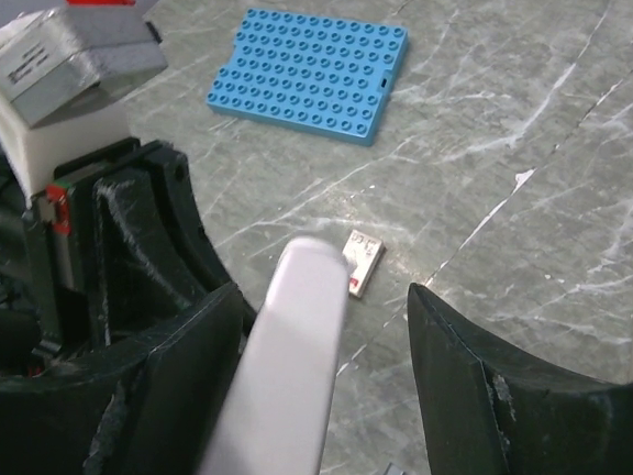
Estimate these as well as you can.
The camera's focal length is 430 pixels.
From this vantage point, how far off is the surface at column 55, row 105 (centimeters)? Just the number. 14.3
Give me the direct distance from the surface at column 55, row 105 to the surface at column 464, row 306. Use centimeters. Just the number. 31.9
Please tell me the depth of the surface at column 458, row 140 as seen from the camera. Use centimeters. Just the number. 40.4
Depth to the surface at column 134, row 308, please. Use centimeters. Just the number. 20.8
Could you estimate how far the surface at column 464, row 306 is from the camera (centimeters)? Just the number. 36.1
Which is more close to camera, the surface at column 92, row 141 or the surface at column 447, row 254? surface at column 92, row 141
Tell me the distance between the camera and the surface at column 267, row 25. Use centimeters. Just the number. 48.3
